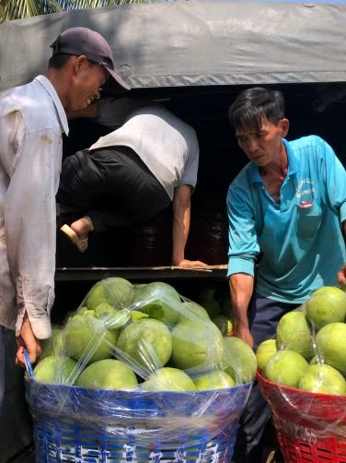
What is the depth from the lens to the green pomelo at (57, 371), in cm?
199.8
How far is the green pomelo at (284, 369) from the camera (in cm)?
204.7
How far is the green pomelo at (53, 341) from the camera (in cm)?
218.4
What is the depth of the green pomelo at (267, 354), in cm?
232.6
